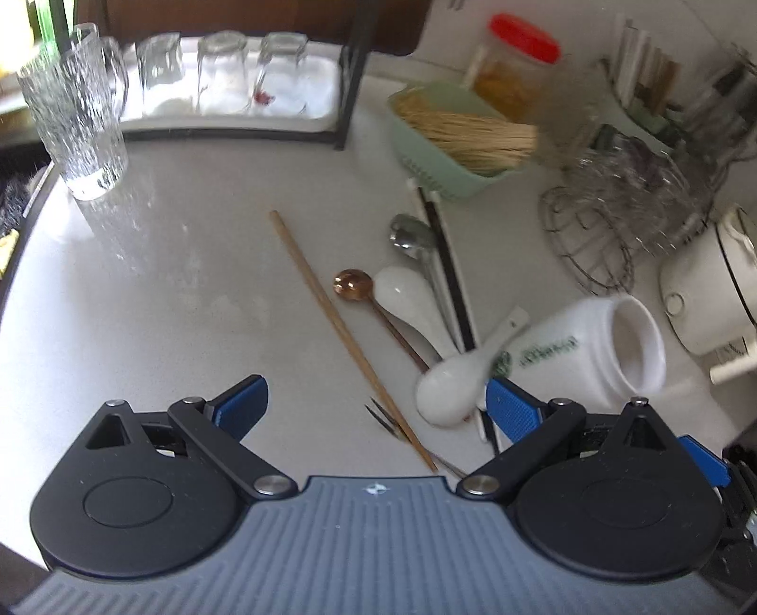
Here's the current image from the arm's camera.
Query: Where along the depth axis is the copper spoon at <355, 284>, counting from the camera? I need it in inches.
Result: Around 11.7 in.
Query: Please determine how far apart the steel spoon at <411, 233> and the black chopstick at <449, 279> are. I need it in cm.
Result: Approximately 5.5 cm.
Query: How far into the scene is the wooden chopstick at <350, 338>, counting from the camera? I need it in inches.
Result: Looks like 11.0 in.
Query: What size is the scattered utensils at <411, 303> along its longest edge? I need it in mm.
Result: Estimated 78 mm.
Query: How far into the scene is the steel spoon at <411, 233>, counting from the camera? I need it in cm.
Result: Looks like 32.7 cm.
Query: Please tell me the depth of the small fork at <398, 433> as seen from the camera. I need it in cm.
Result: Roughly 26.1 cm.
